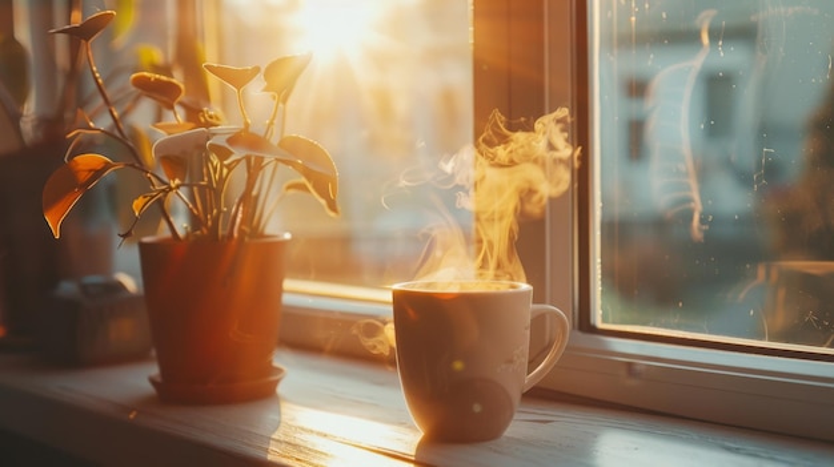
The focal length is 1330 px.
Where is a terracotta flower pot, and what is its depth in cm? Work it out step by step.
Location: (213, 317)
Edge pixels: (209, 241), (217, 402)
Size in pixels = √((217 - 209)² + (402 - 241)²) = 161 px
Physical size ≈ 12.2 cm
Depth = focal length · physical size / size in pixels = 1330 · 12.2 / 161 = 100.8 cm
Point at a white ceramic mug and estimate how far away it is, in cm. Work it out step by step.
Location: (468, 354)
Edge pixels: (432, 438), (500, 281)
Size in pixels = √((500 - 432)² + (438 - 281)²) = 171 px
Physical size ≈ 10.9 cm
Depth = focal length · physical size / size in pixels = 1330 · 10.9 / 171 = 84.8 cm
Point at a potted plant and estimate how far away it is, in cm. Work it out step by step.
Location: (205, 221)
Edge pixels: (115, 13), (232, 399)
Size in pixels = √((232 - 115)² + (399 - 13)²) = 403 px
Physical size ≈ 30.4 cm
Depth = focal length · physical size / size in pixels = 1330 · 30.4 / 403 = 100.3 cm
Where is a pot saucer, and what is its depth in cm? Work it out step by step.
Location: (217, 390)
Edge pixels: (156, 393), (277, 385)
Size in pixels = √((277 - 156)² + (393 - 385)²) = 121 px
Physical size ≈ 9.2 cm
Depth = focal length · physical size / size in pixels = 1330 · 9.2 / 121 = 101.1 cm
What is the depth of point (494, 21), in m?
1.01
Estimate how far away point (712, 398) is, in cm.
90.9
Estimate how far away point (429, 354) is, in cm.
84.8
